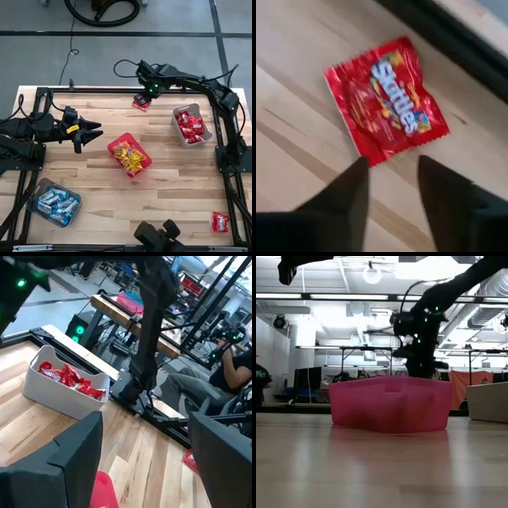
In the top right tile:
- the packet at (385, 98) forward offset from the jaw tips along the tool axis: 7.3cm
